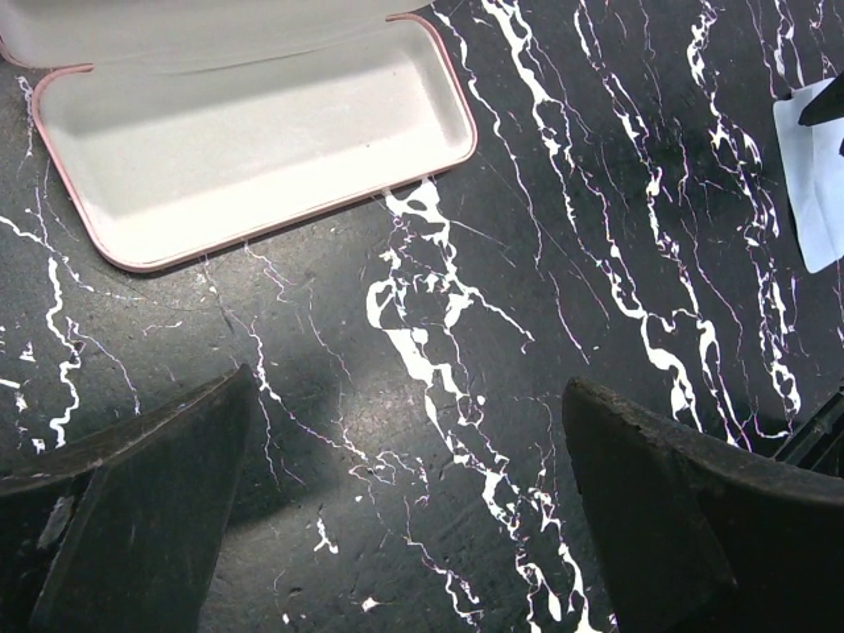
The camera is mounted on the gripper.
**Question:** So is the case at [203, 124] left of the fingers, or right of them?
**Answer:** left

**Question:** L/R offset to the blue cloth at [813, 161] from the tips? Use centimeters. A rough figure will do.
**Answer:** right: 31

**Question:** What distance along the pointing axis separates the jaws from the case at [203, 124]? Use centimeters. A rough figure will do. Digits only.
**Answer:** 10

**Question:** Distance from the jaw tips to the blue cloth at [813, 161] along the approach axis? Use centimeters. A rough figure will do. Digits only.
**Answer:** 27

